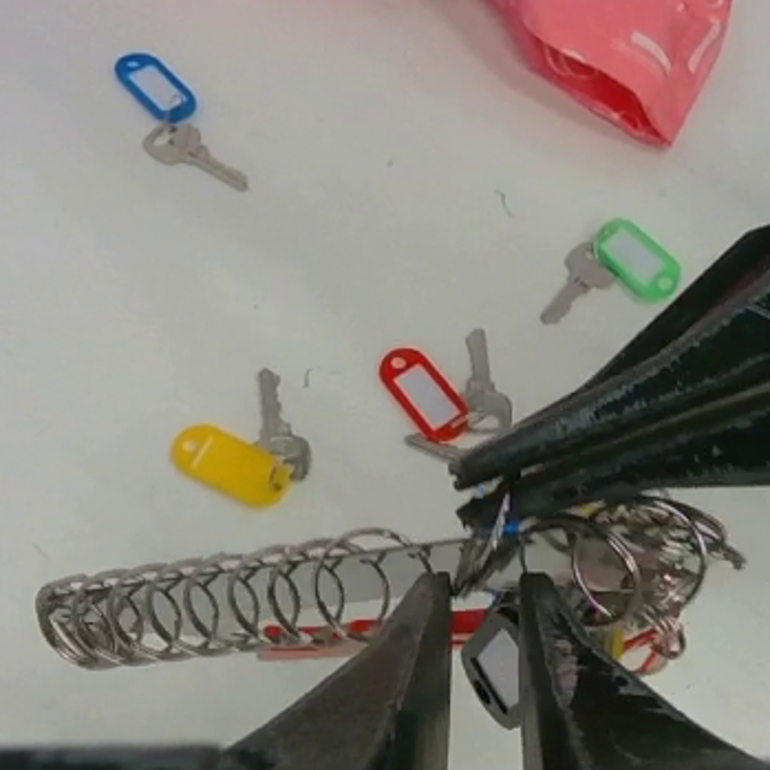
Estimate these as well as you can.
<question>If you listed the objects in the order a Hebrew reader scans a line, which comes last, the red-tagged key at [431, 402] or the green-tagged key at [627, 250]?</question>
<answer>The red-tagged key</answer>
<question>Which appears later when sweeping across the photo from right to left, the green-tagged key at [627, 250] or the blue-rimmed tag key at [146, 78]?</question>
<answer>The blue-rimmed tag key</answer>
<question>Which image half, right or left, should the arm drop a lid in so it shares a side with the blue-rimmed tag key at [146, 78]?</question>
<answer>Left</answer>
